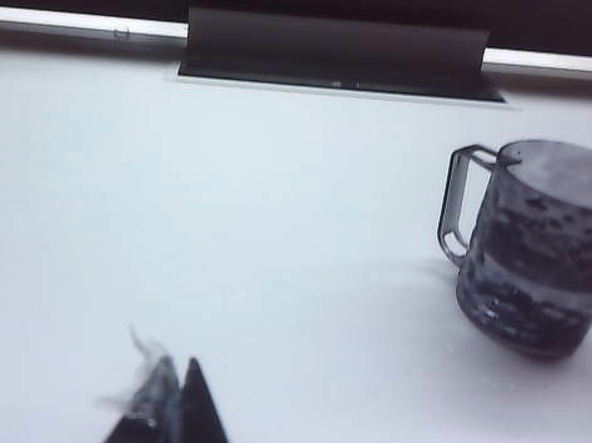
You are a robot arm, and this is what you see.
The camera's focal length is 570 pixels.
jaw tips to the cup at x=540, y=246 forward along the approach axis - 16 cm
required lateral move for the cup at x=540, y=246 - Right
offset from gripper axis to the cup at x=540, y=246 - Right 16 cm, down 10 cm
